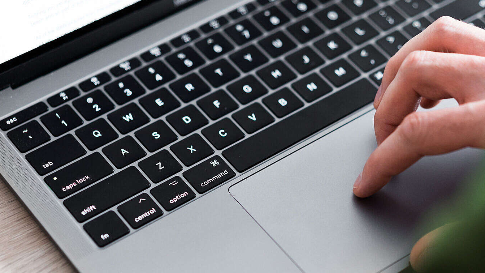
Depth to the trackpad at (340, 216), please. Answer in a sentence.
I'd estimate 49.4 centimeters.
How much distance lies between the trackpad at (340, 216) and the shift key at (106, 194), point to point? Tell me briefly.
Approximately 11.6 centimeters.
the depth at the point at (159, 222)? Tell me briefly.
Close to 49.1 centimeters.
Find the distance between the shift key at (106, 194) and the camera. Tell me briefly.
Depth: 49.8 centimeters.
